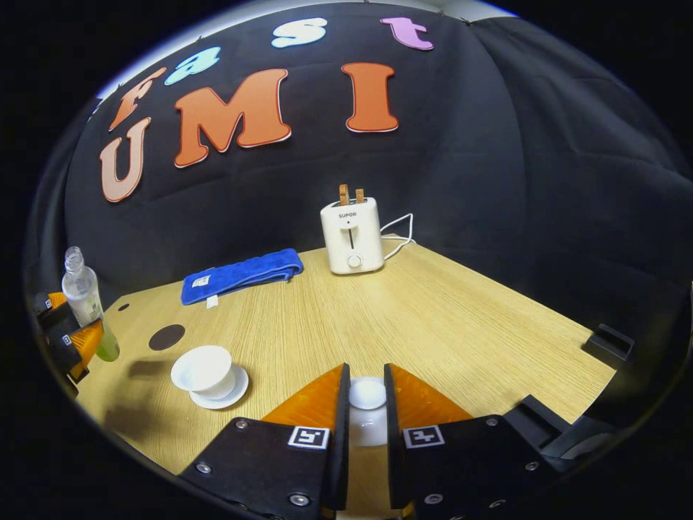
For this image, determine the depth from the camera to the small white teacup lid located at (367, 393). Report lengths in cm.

approx. 11.1 cm

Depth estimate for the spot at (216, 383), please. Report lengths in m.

approx. 0.172 m

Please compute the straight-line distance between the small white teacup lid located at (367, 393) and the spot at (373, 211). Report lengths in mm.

approx. 445 mm

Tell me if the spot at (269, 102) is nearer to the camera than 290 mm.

no

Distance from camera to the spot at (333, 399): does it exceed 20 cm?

no

